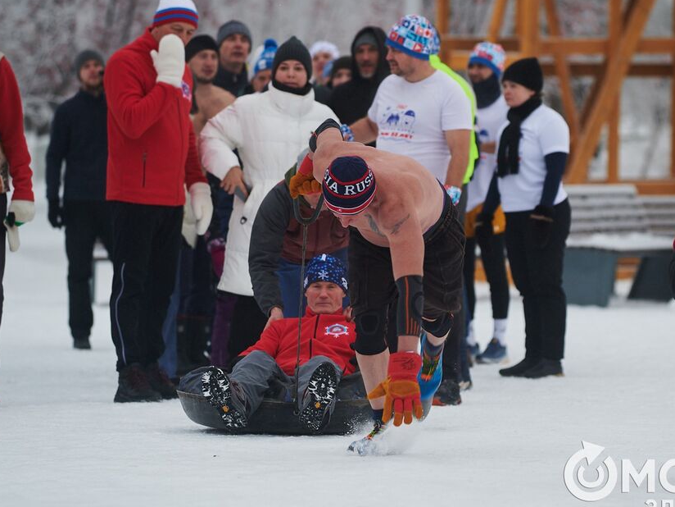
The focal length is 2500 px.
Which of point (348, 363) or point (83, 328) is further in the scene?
point (83, 328)

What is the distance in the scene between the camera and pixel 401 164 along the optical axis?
32.3 ft

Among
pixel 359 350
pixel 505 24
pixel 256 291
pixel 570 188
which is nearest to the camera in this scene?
pixel 359 350

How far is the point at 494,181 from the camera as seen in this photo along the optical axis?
1715cm

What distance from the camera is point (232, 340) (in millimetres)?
13886

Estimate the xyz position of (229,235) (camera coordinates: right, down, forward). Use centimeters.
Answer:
(-61, -11, 1425)

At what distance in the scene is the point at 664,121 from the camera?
78.3m

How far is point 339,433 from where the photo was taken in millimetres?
11273

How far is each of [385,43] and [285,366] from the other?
3.88 meters

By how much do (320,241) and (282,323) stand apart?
1.25m

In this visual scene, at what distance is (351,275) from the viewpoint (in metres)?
10.3

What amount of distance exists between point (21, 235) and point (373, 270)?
1224 inches

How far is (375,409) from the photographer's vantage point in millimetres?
10181

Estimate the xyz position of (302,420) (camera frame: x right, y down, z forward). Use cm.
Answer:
(-15, 73, 1100)

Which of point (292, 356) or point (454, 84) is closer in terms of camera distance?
point (292, 356)

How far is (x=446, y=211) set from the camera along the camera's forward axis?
10402 millimetres

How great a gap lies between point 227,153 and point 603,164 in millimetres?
61758

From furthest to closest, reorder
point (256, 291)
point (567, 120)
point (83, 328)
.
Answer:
point (567, 120) > point (83, 328) > point (256, 291)

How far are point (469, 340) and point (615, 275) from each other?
8.75m

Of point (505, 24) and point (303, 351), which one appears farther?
point (505, 24)

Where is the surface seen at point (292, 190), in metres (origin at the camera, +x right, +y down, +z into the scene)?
(-0.20, -0.27, 10.91)

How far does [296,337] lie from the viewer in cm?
1198

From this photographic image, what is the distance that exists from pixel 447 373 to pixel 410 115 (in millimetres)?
1545
